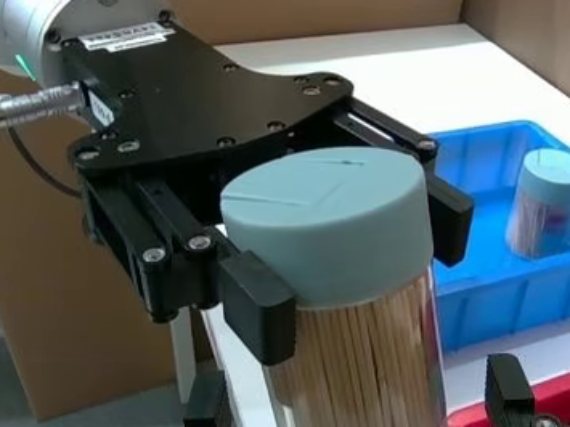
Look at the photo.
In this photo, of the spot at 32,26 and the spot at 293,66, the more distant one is the spot at 293,66.
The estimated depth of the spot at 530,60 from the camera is 31.3 inches.
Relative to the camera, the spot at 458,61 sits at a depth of 31.8 inches.
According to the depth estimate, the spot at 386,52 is 32.2 inches from the camera.
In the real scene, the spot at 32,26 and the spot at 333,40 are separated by 25.6 inches, point to point.
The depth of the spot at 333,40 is 33.1 inches.
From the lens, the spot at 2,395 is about 45.2 inches away.
